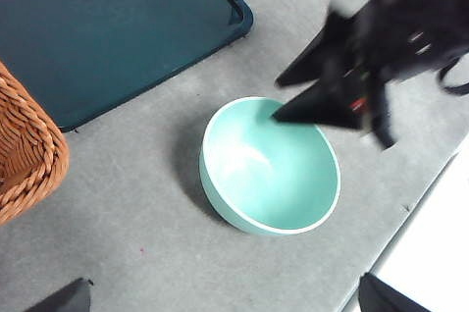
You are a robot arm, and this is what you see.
1. How much does the wrist need to advance for the fingertips to be even with the green bowl at (270, 171), in mm? Tell me briefly.
292 millimeters from the fingertips.
